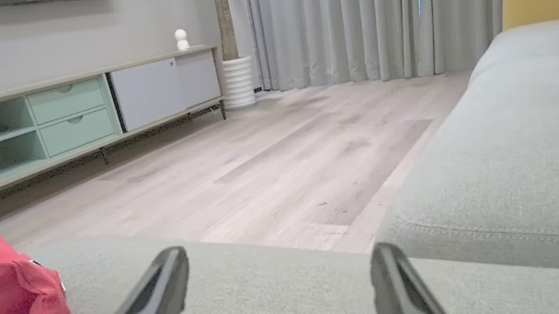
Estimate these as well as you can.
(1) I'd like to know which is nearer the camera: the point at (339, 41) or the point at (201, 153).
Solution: Closer: the point at (201, 153)
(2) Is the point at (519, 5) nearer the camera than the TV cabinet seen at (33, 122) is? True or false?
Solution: false
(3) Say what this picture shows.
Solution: It shows a living room seen from a gripper's camera over a sofa, with a low cabinet, a potted plant and curtains beyond.
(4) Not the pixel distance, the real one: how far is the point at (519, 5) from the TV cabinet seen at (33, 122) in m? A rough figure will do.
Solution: Somewhere around 2.4 metres.
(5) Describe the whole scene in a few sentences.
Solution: The view is from a sofa in a living room, with the tips of a gripper at the bottom edge and a red object at the lower left. Across the wood-look floor, a low cabinet with drawers and open shelves stands against the left wall. A potted plant with a thick trunk and long curtains are in the background.
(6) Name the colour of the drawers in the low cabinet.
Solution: The drawers are pale green.
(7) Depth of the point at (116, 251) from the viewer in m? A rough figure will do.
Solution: The camera is 0.5 metres from the point at (116, 251).
